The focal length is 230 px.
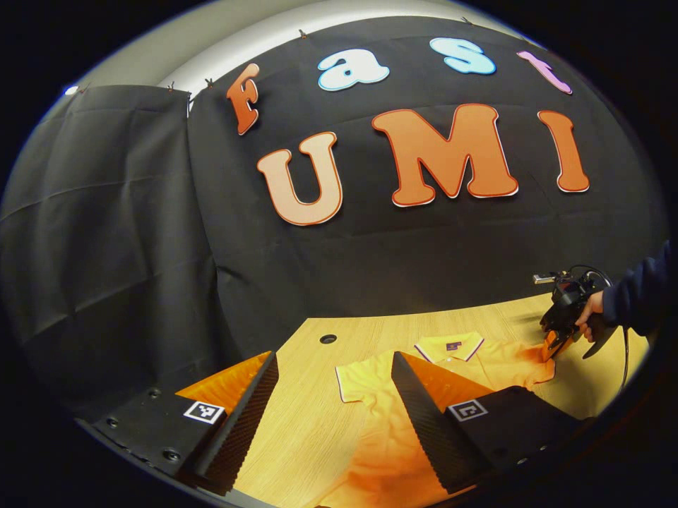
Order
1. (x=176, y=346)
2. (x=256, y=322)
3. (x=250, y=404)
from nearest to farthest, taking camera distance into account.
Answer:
(x=250, y=404), (x=176, y=346), (x=256, y=322)

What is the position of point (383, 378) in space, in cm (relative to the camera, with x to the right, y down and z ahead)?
(10.3, 31.9, 43.4)

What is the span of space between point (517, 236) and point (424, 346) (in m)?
0.46

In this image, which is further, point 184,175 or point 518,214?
point 184,175

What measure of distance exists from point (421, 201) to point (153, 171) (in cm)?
104.7

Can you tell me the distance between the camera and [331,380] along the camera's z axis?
0.46m

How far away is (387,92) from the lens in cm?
49.6

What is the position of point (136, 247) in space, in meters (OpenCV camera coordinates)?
(-0.740, -0.036, 0.581)

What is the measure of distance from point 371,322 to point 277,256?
427 millimetres

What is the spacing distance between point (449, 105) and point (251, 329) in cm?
120.9

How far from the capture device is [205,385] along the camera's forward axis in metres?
0.09

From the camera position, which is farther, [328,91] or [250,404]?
[328,91]

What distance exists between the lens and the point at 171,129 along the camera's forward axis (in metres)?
0.71

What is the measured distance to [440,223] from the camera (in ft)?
1.99

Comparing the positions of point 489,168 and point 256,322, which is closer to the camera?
point 489,168

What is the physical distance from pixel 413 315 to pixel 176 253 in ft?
3.02

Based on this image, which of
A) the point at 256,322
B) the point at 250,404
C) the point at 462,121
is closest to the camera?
the point at 250,404

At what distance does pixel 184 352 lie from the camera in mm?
636

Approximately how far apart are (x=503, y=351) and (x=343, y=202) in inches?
25.20

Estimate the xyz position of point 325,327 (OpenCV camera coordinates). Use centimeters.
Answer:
(-4.7, 29.3, 76.0)

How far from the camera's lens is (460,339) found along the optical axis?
1.627ft

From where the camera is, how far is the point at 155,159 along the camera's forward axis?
25.93 inches

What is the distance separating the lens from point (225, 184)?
771 millimetres
